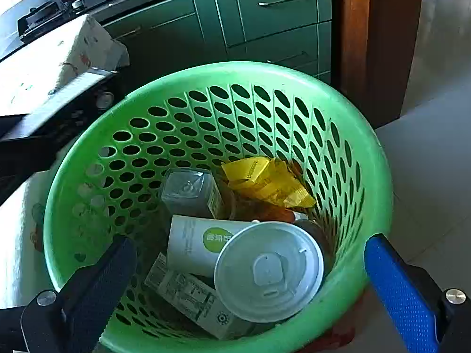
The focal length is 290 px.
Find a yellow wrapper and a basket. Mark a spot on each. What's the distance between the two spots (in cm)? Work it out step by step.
Yellow wrapper: pixel (263, 179), depth ≈ 30.1 cm
Basket: pixel (210, 115), depth ≈ 31.9 cm
Offset across the image ≈ 9.0 cm
Depth offset = 31.9 - 30.1 = 1.8 cm
Total distance = √(offset across the image² + depth offset²) = √(9.0² + 1.8²) = 9.2 cm
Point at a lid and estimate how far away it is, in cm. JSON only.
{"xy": [268, 268], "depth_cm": 23.8}
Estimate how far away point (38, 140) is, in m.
0.12
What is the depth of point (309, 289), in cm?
22.6
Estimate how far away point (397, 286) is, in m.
0.08
